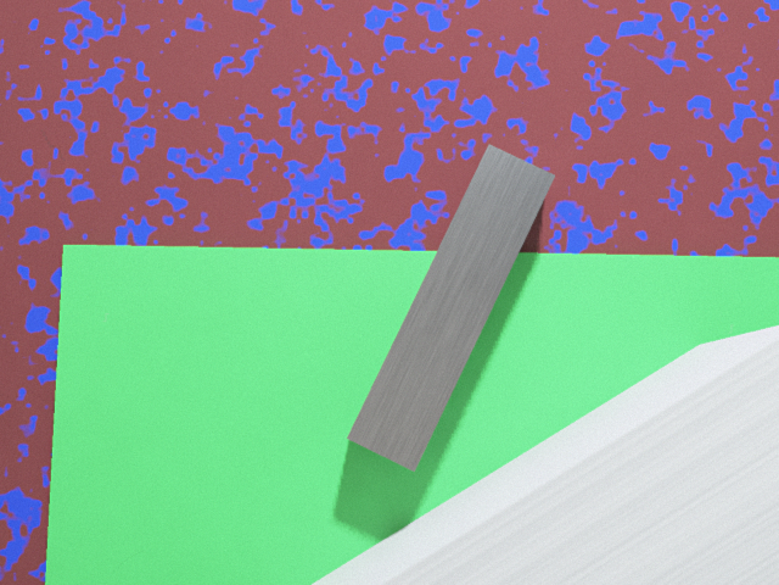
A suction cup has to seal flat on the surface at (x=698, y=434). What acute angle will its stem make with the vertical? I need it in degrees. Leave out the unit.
0

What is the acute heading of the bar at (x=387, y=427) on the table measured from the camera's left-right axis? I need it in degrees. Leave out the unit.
64

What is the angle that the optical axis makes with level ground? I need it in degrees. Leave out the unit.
83

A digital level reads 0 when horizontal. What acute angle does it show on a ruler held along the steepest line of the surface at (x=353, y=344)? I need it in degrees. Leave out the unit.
0

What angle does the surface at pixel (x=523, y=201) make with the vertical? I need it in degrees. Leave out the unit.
90

